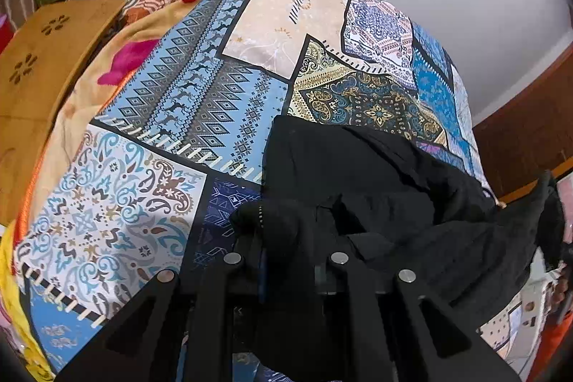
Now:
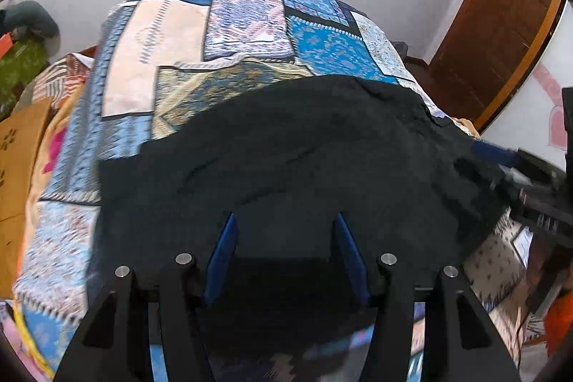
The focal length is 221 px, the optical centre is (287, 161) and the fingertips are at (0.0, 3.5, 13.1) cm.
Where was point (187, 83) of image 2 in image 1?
[331, 69]
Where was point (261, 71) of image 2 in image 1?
[407, 101]
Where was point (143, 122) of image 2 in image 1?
[277, 87]
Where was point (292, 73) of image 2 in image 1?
[430, 117]
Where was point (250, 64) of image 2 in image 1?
[394, 85]
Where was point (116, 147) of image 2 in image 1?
[238, 100]
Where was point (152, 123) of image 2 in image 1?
[290, 94]
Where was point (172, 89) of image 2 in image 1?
[317, 67]
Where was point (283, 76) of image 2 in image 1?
[424, 116]
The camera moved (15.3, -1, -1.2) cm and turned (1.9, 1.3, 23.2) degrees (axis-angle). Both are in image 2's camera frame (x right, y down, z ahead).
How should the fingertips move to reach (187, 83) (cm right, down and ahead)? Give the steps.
In image 1: (331, 69)
Lens distortion: too large to triangulate
Depth ≈ 29.5 cm
Right of the camera ≈ -15.0 cm
Down from the camera ≈ -11.7 cm
Offset = (right, down, depth) - fingertips = (-15.0, -11.7, 29.5) - (0.0, 3.5, 13.1) = (-15.0, -15.2, 16.4) cm
If I closed now, would that point be between the fingertips? no
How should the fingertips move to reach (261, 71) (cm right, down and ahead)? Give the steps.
In image 1: (407, 101)
Lens distortion: too large to triangulate
Depth ≈ 28.6 cm
Right of the camera ≈ -3.5 cm
Down from the camera ≈ -12.3 cm
Offset = (right, down, depth) - fingertips = (-3.5, -12.3, 28.6) - (0.0, 3.5, 13.1) = (-3.5, -15.8, 15.5) cm
If I closed now, would that point be between the fingertips? no
